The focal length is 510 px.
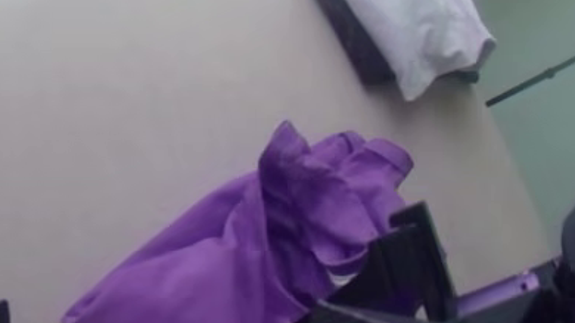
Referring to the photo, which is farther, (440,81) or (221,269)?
(440,81)

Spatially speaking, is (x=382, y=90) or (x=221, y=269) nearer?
(x=221, y=269)

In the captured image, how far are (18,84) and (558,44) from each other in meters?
1.89

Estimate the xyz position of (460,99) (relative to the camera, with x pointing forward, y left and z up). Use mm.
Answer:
(757, -273, 95)

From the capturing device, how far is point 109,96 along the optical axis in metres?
0.34

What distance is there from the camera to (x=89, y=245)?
0.29m

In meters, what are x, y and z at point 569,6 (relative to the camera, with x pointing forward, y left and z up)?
(1.628, -1.085, 0.565)

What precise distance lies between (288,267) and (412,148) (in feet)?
0.96

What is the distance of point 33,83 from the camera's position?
0.30 meters

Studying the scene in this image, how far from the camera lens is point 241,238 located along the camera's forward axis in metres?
0.32

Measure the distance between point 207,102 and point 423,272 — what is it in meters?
0.23

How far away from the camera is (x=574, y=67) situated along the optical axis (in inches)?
54.40

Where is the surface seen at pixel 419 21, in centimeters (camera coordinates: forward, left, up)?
(59.2, -16.6, 16.7)

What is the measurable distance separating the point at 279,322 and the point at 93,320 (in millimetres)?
118

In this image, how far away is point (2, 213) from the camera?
10.27 inches

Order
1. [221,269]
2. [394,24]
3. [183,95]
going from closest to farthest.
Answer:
[221,269], [183,95], [394,24]

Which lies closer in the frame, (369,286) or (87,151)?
(369,286)

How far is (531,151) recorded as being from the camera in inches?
61.29

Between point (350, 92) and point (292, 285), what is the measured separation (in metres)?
0.26

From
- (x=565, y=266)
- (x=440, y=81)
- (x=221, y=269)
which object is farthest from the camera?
(x=440, y=81)

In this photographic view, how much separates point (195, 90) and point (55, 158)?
135 mm

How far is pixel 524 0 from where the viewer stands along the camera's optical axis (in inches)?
68.15

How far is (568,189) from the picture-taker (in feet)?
4.94
